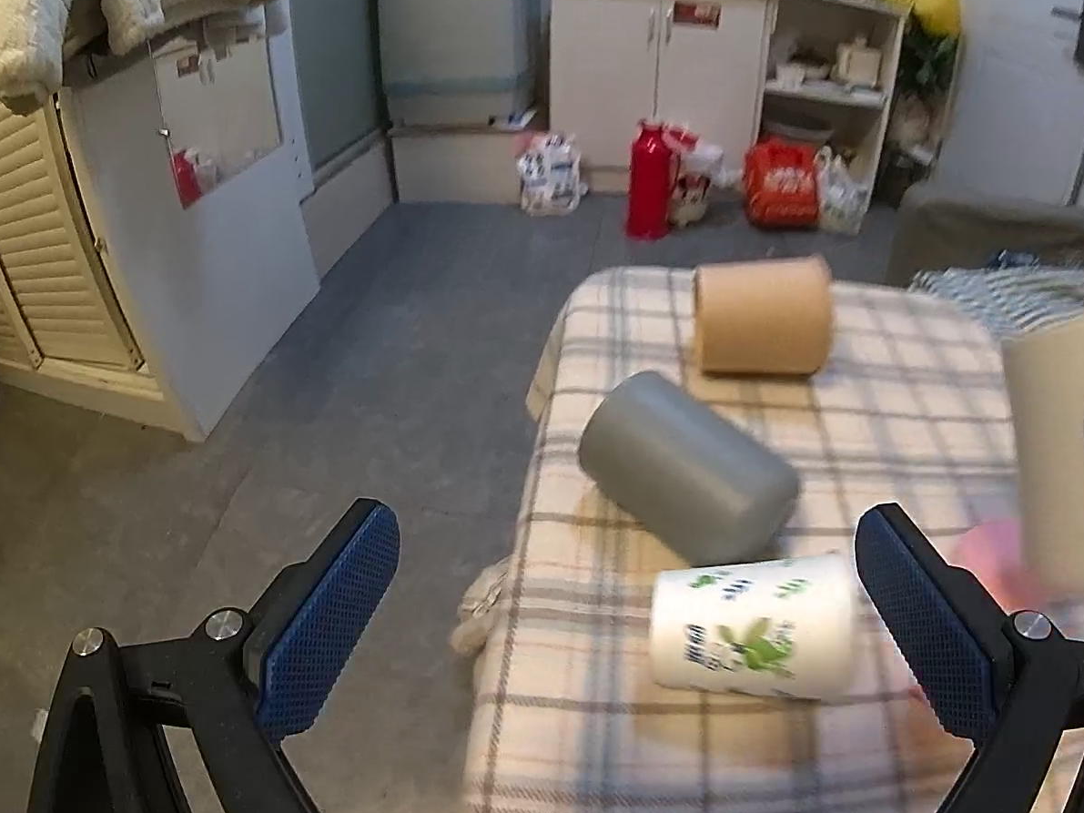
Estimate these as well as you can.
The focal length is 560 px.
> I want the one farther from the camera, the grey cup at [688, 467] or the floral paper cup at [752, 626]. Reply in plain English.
It's the grey cup.
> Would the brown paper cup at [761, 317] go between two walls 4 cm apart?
no
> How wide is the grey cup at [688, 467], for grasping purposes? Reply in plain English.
That'd be about 6.9 cm.
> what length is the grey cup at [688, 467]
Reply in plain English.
Around 11.2 cm long.
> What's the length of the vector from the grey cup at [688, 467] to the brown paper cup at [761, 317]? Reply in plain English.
14.1 cm
